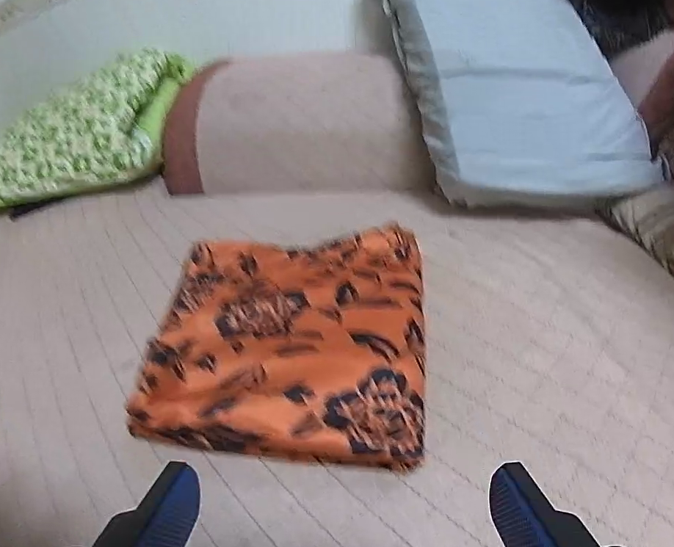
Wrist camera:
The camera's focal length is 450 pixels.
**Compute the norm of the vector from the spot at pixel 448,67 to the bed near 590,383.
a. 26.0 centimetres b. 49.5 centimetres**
b.

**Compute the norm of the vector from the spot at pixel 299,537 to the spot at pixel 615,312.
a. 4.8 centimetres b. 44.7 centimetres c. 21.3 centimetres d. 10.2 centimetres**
b.

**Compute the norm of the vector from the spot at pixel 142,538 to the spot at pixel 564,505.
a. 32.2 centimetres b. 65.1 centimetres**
a.

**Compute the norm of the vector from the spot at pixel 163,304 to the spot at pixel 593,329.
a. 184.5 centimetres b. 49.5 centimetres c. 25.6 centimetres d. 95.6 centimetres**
b.

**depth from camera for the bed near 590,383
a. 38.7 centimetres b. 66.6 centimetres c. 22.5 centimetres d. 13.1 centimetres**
a.

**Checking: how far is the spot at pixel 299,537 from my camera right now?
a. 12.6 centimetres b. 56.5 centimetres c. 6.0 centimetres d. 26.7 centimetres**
d.

